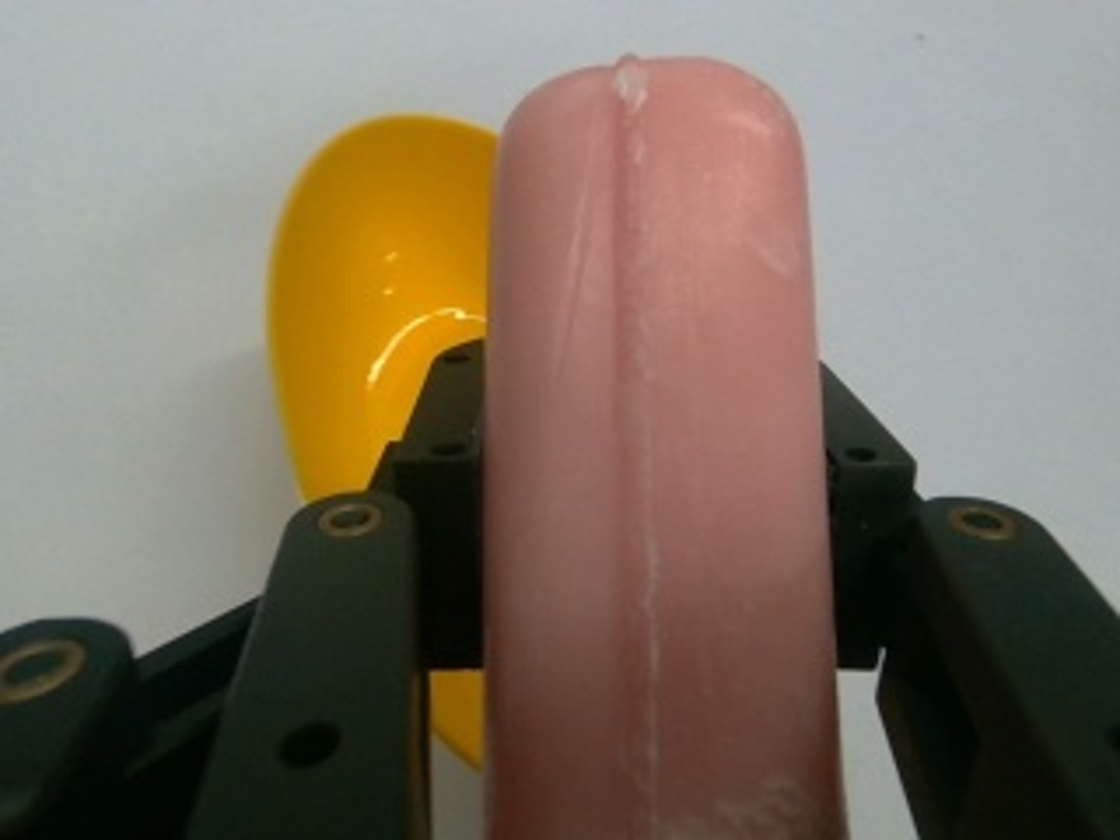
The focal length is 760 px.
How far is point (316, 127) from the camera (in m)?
0.196
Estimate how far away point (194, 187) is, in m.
0.184
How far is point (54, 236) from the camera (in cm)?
17.3
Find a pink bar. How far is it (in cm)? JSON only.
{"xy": [659, 554], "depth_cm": 6.8}
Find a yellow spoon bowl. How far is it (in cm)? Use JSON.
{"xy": [379, 236], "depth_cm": 14.4}
